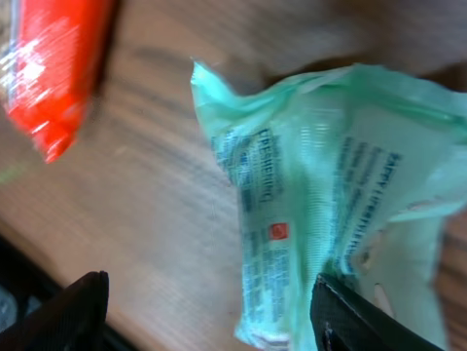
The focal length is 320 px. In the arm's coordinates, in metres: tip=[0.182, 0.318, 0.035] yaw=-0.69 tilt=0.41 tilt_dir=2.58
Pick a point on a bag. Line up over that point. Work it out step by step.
Bag: pixel (359, 151)
Spot straight below the gripper: (251, 211)
Gap right in the picture ≈ 0.033 m
Gap up in the picture ≈ 0.045 m
Picture right, in the arm's axes = (cos(yaw), sin(yaw)) = (cos(-0.69), sin(-0.69)) = (0.771, -0.637)
Picture up, in the arm's axes = (-sin(yaw), cos(yaw)) = (0.637, 0.771)
Move = gap right × picture right + gap up × picture up = 0.033 × (0.771, -0.637) + 0.045 × (0.637, 0.771) = (0.054, 0.014) m
Target = tip + move = (0.182, 0.318) + (0.054, 0.014) = (0.236, 0.332) m
Distance to move = √(0.054² + 0.014²) = 0.056 m
Already lined up (within 0.02 m)? 0.056 ≥ 0.02, so no
